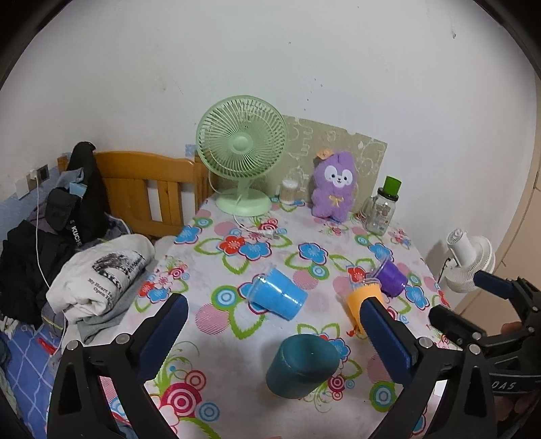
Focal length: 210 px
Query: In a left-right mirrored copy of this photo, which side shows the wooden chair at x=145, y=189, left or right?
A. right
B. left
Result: A
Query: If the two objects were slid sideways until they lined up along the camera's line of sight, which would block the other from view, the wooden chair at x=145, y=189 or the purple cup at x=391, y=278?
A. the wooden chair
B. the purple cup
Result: B
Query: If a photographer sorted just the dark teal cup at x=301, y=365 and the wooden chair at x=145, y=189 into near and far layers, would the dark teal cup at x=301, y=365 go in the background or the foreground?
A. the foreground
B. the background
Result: A
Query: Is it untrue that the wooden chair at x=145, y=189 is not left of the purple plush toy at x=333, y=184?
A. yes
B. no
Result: A
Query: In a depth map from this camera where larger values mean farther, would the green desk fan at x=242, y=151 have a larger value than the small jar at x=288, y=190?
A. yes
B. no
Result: B
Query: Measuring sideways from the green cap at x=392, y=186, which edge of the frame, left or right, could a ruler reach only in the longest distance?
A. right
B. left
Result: B
